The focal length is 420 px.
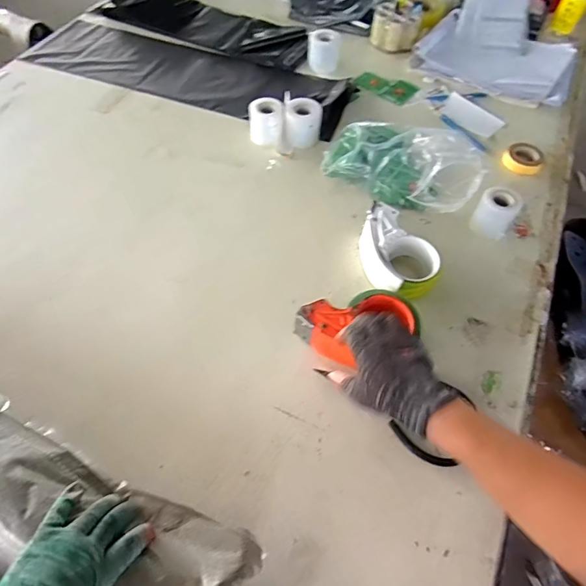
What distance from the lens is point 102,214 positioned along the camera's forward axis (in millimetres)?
641

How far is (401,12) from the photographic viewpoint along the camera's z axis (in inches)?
35.53

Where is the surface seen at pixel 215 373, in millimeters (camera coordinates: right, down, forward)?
(-107, 111, 582)

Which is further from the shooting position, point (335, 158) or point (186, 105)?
point (186, 105)

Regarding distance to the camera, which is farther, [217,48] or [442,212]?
[217,48]

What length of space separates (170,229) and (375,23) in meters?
0.679

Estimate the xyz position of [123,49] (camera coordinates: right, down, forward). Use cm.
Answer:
(-37.0, -53.2, 92.0)

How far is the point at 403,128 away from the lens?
0.751 metres

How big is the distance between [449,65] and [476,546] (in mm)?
901

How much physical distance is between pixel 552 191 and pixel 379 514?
625 millimetres

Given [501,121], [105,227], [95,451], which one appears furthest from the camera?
[501,121]

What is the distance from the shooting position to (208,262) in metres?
0.646

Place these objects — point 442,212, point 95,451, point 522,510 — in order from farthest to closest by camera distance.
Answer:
point 442,212 → point 95,451 → point 522,510

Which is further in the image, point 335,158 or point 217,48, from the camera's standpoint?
point 217,48

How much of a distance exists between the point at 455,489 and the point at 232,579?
0.269m

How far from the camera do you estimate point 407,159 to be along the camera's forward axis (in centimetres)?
70.1

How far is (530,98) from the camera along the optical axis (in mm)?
821

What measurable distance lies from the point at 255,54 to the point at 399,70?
314 millimetres

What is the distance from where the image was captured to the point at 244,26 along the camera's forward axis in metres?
0.951

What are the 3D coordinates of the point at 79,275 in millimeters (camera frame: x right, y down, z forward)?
(-311, -26, 614)

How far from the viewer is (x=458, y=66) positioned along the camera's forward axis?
35.35 inches

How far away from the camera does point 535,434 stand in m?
0.930

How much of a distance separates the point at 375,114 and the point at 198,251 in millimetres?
478
